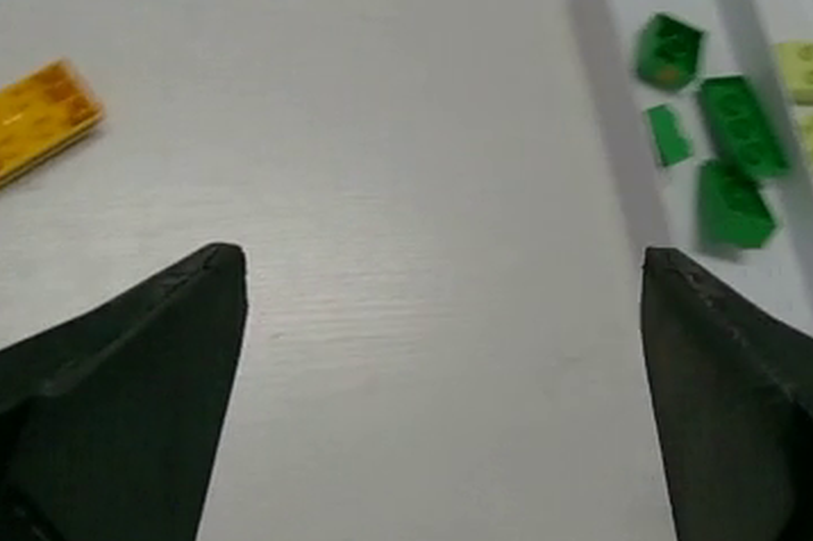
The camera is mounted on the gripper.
If a vertical line is drawn on the image halfway between the orange-yellow lego at (17, 128) and the dark green lego at (739, 123), is the orange-yellow lego at (17, 128) to its right or left?
Options: left | right
left
Between the dark green lego at (739, 123) and the orange-yellow lego at (17, 128), which has the smaller pixel column number, counting from the image's left edge: the dark green lego at (739, 123) or the orange-yellow lego at (17, 128)?
Options: the dark green lego | the orange-yellow lego
the orange-yellow lego
